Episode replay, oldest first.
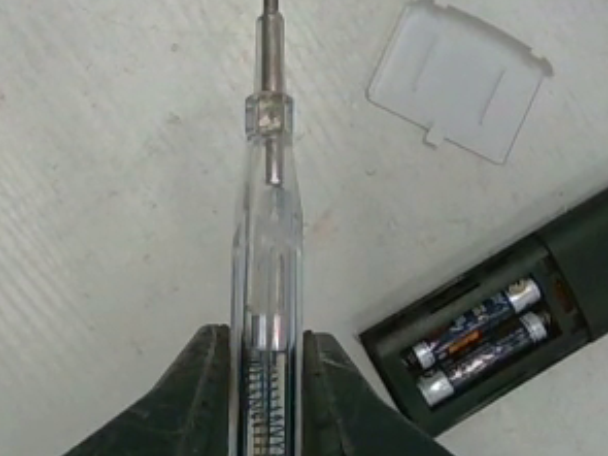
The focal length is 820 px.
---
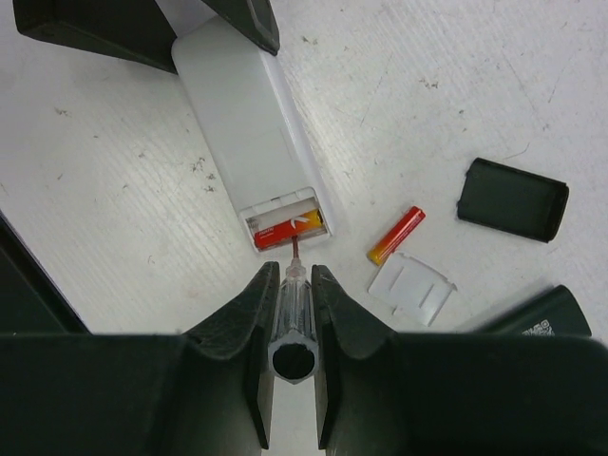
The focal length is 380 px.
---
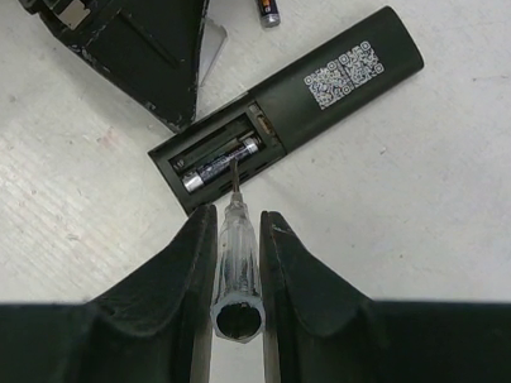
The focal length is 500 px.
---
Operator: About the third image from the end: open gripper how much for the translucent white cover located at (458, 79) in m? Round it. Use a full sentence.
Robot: The translucent white cover located at (458, 79) is roughly 0.05 m across.
